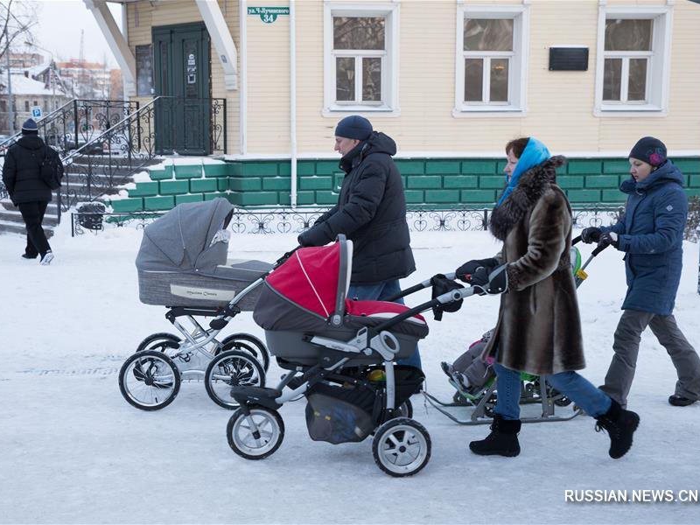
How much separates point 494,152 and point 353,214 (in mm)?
10738

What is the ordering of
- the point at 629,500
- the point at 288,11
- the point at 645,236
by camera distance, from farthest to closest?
1. the point at 288,11
2. the point at 645,236
3. the point at 629,500

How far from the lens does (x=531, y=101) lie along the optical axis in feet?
50.8

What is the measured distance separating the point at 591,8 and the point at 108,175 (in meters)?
9.27

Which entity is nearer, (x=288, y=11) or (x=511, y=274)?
(x=511, y=274)

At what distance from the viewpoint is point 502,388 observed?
4.82 m

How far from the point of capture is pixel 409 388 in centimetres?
475

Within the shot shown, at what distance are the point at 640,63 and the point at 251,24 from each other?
287 inches

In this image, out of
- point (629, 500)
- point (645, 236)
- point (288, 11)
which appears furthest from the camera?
point (288, 11)

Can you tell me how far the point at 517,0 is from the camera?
15136 mm

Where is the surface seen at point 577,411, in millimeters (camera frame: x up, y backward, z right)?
(-963, -5477, 1465)

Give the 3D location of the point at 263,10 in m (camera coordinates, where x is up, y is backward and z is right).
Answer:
(4.34, -14.53, -1.49)

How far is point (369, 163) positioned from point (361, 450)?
1.79 metres

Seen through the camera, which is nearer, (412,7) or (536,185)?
(536,185)

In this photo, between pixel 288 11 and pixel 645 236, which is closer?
pixel 645 236

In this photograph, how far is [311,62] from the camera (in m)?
14.9

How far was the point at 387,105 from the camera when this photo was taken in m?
15.4

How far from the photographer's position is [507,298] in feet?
15.2

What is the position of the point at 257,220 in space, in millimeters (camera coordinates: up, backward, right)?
(744, -14774, -1620)

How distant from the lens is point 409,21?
49.0 feet

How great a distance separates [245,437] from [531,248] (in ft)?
6.40

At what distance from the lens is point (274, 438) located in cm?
479

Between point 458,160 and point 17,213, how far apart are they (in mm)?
7992
